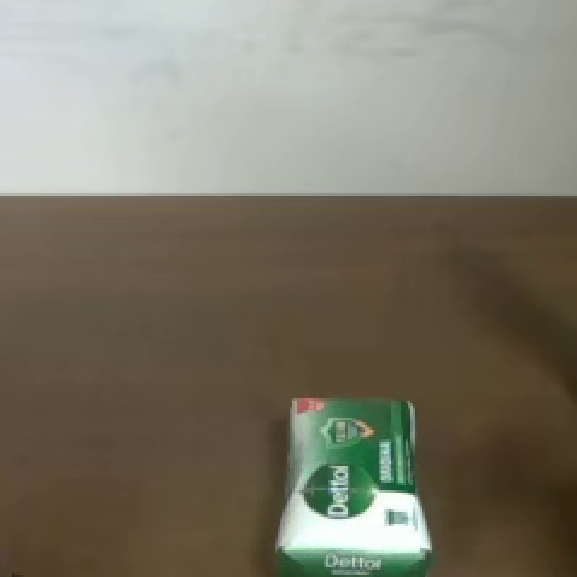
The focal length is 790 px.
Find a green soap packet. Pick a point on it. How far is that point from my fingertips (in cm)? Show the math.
Where the fingertips would meet: pixel (372, 569), depth ≈ 9.5 cm
Green soap packet: pixel (351, 546), depth ≈ 28.4 cm
Forward = object depth - fingertip depth = 28.4 - 9.5 = 18.9 cm
Right of the fingertips ≈ -0.8 cm
Down from the fingertips ≈ 6.1 cm
Distance = √(forward² + right² + down²) = √(18.9² + (-0.8)² + 6.1²) = 19.9 cm
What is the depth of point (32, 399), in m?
0.389
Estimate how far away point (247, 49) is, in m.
0.570
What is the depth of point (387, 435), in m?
0.328
